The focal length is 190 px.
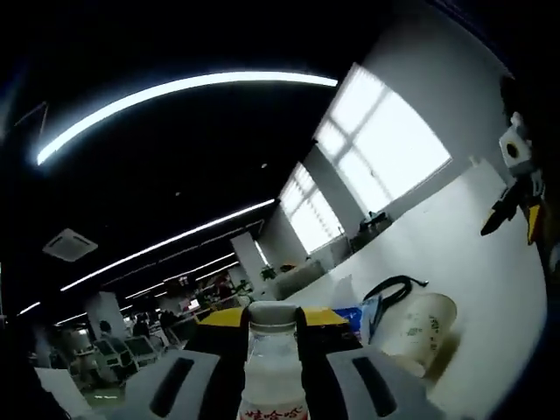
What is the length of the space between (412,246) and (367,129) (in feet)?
8.09

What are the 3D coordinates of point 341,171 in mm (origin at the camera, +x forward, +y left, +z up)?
(3195, -1169, 903)

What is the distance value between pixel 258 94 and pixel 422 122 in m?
2.25

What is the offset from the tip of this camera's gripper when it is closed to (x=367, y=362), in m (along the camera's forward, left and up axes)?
(-0.078, -0.034, 0.000)

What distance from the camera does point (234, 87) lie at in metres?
1.91

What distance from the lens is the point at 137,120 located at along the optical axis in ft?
4.87

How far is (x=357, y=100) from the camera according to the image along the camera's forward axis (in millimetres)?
2241

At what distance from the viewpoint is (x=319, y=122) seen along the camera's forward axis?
10.604 ft

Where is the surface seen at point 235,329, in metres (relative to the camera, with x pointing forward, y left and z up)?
(0.079, 0.021, -0.054)

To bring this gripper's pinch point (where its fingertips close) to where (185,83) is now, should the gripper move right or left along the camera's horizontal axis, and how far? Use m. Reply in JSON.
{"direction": "left", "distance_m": 0.836}

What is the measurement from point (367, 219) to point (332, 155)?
53.93 inches

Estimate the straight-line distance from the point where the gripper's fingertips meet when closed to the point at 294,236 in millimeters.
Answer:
5230

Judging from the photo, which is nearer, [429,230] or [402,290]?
[402,290]

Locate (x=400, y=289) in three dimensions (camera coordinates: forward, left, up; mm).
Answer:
(325, -271, -153)

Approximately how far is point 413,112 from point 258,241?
525.4 cm

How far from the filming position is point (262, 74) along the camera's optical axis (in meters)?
1.53

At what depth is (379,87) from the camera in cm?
179.3

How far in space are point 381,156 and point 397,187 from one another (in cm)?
52.5

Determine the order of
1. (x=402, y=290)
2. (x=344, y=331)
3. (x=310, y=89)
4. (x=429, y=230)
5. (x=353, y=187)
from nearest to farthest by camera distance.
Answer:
(x=344, y=331) < (x=402, y=290) < (x=429, y=230) < (x=310, y=89) < (x=353, y=187)

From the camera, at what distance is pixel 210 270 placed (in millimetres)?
4992

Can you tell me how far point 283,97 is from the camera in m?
2.46

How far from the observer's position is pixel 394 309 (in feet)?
0.94

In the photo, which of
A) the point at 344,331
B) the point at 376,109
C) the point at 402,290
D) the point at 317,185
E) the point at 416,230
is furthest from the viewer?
the point at 317,185

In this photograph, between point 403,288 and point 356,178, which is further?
point 356,178

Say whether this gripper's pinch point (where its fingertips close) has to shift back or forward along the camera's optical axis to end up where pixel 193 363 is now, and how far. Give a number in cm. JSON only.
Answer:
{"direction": "back", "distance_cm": 7.7}

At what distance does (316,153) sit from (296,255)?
2.92 metres
